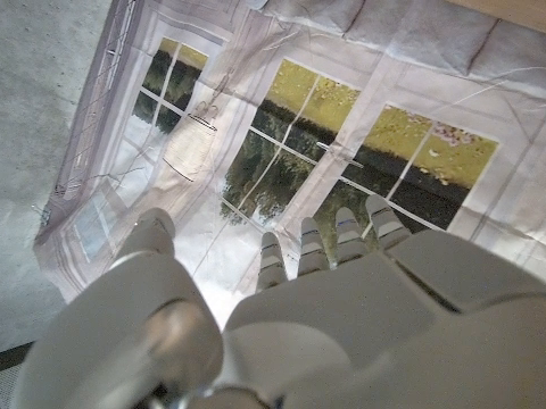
Distance of the spot at pixel (90, 116) relative to the spot at pixel (341, 22)?
(A) 141.3 cm
(B) 32.7 cm
(C) 68.0 cm
(D) 15.7 cm
=> (C)
Along the viewing direction, how far away is the spot at pixel (399, 30)?
(A) 104.1 cm
(B) 63.6 cm
(C) 38.8 cm
(D) 23.7 cm
=> (C)
i need the depth for the spot at pixel (341, 22)
(A) 7.4 cm
(B) 23.7 cm
(C) 42.7 cm
(D) 13.2 cm
=> (C)
